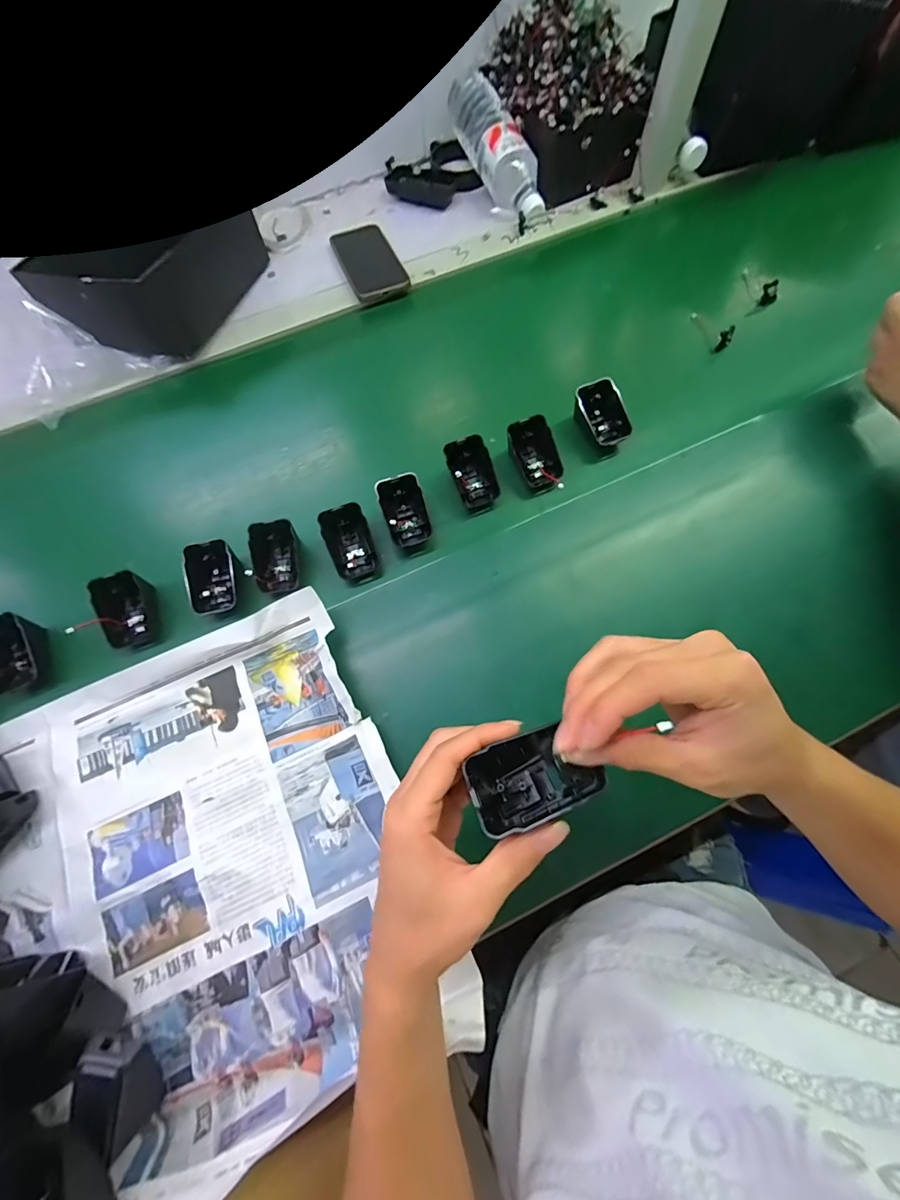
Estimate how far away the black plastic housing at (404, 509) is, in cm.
43.0
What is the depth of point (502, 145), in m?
0.584
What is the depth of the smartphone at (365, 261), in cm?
59.0
